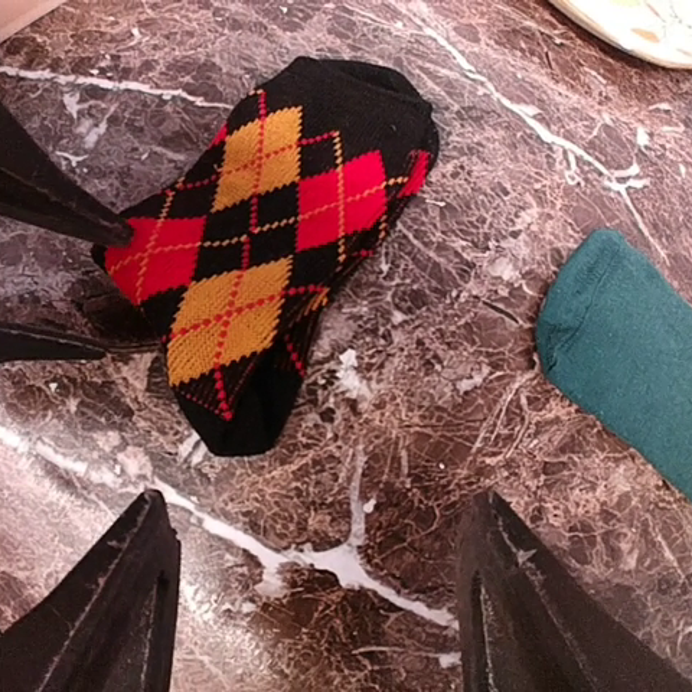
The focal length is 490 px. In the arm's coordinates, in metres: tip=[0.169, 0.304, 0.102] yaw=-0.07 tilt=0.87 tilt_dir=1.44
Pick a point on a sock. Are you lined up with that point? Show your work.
Sock: at (238, 255)
Where the gripper would land if lowered straight down: (299, 498)
Error right in the image: about -0.024 m
Error up in the image: about 0.083 m
Image right, in the arm's axes = (cos(yaw), sin(yaw)) = (cos(-0.07), sin(-0.07)) = (0.998, -0.070)
Image up, in the arm's axes = (-sin(yaw), cos(yaw)) = (0.070, 0.998)
Move = error right * image right + error up * image up = -0.024 * (0.998, -0.070) + 0.083 * (0.070, 0.998) = (-0.018, 0.085) m
New position = tip + move = (0.169, 0.304) + (-0.018, 0.085) = (0.151, 0.389) m
Distance to move = sqrt((-0.018)^2 + 0.085^2) = 0.087 m
Lined up (within 0.02 m)? 0.087 >= 0.02, so no
